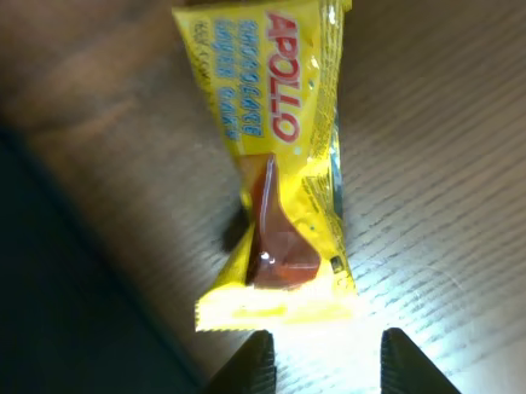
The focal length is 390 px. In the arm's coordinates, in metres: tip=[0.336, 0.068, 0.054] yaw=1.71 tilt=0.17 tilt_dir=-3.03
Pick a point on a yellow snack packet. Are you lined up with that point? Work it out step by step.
Yellow snack packet: at (263, 46)
Going straight down, the gripper lands at: (322, 293)
Error right in the picture ≈ -0.016 m
Error up in the picture ≈ 0.075 m
Picture right, in the arm's axes = (cos(yaw), sin(yaw)) = (cos(1.71), sin(1.71)) = (-0.139, 0.990)
Picture up, in the arm's axes = (-sin(yaw), cos(yaw)) = (-0.990, -0.139)
Move = error right · picture right + error up · picture up = -0.016 · (-0.139, 0.990) + 0.075 · (-0.990, -0.139) = (-0.072, -0.026) m
Goal = tip + move = (0.336, 0.068) + (-0.072, -0.026) = (0.264, 0.042) m
Length of the move = √((-0.072)² + (-0.026)²) = 0.077 m
Lined up (within 0.02 m)? 0.077 ≥ 0.02, so no
